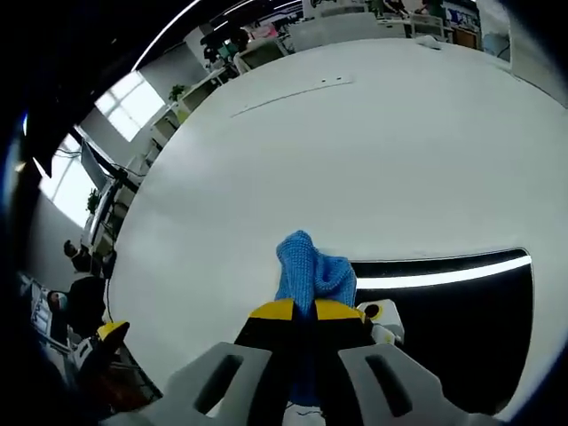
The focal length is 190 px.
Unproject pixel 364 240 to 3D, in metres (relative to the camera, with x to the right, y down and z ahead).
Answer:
(0.057, 0.021, 0.145)

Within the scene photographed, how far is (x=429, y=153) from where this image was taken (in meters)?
0.159

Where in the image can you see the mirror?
[461, 311]

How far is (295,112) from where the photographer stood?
0.303m

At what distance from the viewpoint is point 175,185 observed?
35.3 cm

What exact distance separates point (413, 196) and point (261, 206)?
15.9 centimetres

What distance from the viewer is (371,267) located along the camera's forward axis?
0.127 metres

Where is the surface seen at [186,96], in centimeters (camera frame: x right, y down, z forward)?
(-216.3, -240.0, 272.3)

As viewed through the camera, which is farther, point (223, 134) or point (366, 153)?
point (223, 134)

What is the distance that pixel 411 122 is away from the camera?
19.0cm

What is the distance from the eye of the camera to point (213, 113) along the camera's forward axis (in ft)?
1.797

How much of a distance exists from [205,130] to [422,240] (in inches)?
22.29

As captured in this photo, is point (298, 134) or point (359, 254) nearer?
point (359, 254)

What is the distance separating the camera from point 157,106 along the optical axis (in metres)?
3.364

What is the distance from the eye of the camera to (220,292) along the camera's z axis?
0.562 feet

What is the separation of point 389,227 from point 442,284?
66 mm

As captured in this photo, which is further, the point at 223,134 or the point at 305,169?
the point at 223,134

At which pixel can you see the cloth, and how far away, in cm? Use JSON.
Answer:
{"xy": [311, 271], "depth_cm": 11.0}

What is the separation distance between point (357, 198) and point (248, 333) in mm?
144
